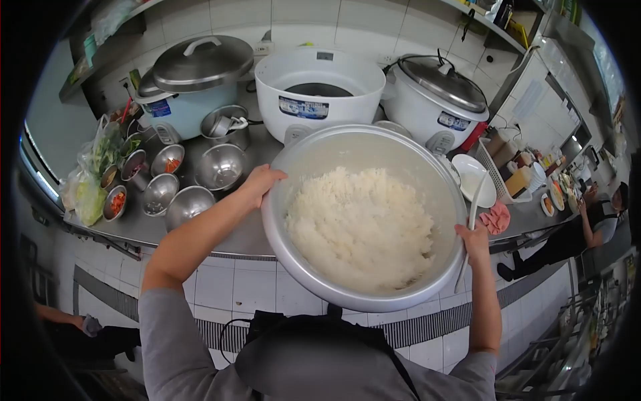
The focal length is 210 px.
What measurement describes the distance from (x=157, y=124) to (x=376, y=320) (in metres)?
1.608

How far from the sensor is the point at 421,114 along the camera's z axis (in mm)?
635

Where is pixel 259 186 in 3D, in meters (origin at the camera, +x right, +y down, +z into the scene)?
(-0.127, -0.021, 0.352)

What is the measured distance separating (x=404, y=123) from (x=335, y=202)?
433 mm

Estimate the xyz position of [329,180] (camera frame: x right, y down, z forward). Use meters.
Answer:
(-0.003, -0.050, 0.590)

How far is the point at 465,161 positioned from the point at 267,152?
81.5cm

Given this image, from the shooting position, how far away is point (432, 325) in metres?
1.218

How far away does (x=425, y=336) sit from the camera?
117.7cm

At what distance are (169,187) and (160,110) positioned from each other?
27.5 cm

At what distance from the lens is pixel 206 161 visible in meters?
0.549

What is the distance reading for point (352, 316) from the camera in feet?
3.940

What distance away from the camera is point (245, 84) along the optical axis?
0.856 meters

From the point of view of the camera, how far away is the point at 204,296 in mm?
1098

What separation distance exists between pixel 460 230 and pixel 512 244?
2080 mm

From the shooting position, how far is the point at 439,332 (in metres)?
1.190

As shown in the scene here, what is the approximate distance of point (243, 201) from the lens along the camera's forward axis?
327mm

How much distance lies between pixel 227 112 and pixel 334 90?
0.428 metres

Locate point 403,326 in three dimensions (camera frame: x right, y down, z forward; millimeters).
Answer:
(522, 923, 1206)
